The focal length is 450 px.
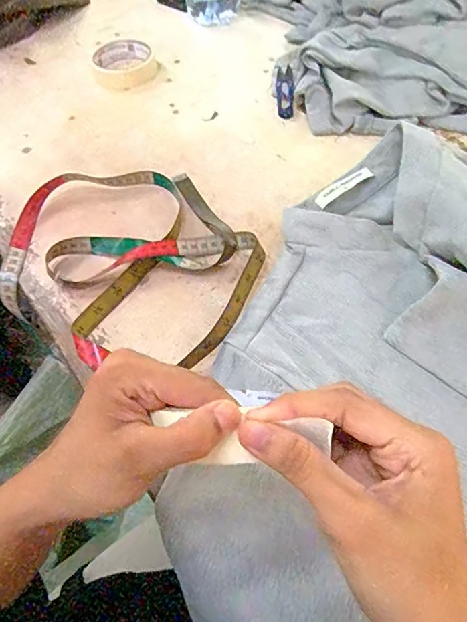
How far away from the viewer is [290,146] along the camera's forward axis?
532mm

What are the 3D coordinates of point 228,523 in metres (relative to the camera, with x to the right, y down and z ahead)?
(-0.003, 0.145, 0.307)

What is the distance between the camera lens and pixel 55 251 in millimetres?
449

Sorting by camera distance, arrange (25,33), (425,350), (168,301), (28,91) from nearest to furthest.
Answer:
(425,350) < (168,301) < (28,91) < (25,33)

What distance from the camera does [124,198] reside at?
487 millimetres

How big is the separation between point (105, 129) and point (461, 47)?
437mm

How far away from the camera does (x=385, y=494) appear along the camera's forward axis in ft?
0.624

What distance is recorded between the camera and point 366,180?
1.537 ft

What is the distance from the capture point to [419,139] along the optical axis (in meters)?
0.415

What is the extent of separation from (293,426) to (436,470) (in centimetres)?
6.1

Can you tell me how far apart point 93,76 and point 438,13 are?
17.88 inches

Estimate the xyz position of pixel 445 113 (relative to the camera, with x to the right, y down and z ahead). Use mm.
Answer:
(249, -232, 528)

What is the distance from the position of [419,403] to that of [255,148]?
1.128 ft

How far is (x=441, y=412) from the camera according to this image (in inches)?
13.33

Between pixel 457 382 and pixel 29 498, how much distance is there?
1.009ft

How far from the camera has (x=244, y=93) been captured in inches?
23.61

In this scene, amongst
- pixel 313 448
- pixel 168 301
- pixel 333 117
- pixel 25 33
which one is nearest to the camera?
pixel 313 448

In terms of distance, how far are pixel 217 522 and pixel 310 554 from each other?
64mm

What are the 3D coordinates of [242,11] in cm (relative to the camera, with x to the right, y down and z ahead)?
(1.4, -46.6, 70.1)

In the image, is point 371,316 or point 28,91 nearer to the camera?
point 371,316

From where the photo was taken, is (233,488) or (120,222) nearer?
(233,488)

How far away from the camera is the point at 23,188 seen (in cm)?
52.8

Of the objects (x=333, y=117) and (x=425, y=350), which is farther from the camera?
(x=333, y=117)
